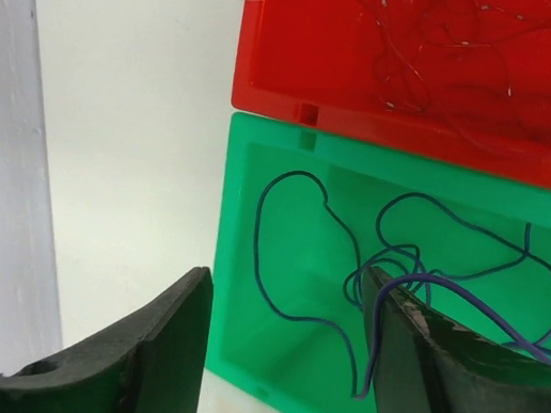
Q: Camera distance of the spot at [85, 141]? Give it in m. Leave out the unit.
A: 0.35
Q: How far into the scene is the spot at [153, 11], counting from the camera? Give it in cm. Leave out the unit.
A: 29
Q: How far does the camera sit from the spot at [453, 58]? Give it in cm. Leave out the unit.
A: 20
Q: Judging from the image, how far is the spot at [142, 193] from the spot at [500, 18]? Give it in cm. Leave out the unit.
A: 24
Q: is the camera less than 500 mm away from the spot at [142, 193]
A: Yes.
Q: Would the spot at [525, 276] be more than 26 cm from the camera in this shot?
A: No.
